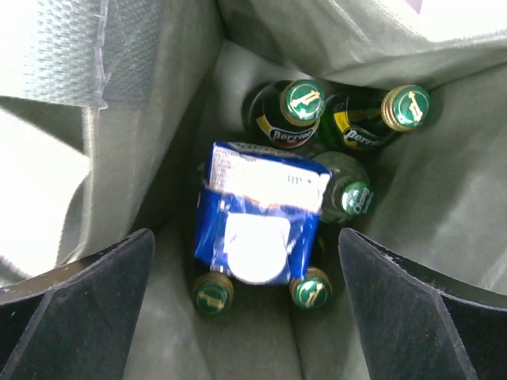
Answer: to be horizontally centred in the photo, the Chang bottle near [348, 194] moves left.
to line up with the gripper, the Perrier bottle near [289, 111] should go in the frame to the left.
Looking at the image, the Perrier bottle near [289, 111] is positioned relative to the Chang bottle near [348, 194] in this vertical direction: up.
